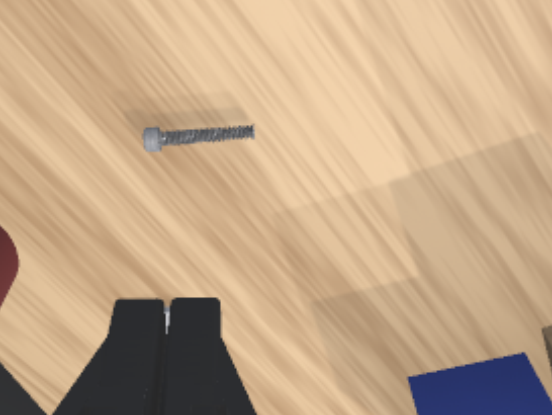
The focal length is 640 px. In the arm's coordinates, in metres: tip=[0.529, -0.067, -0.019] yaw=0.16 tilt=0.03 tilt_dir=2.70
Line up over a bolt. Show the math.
Bolt: at (193, 136)
Going straight down, the gripper lands at: (195, 142)
Error right in the image ≈ 0.001 m
Error up in the image ≈ 0.004 m
Image right, in the arm's axes = (cos(yaw), sin(yaw)) = (cos(0.16), sin(0.16)) = (0.987, 0.159)
Image up, in the arm's axes = (-sin(yaw), cos(yaw)) = (-0.159, 0.987)
Move = error right · image right + error up · image up = 0.001 · (0.987, 0.159) + 0.004 · (-0.159, 0.987) = (0.000, 0.004) m
Target = tip + move = (0.529, -0.067) + (0.000, 0.004) = (0.529, -0.063) m
Distance to move = √(0.000² + 0.004²) = 0.004 m
Lined up before moving (within 0.02 m)? 0.004 < 0.02, so yes
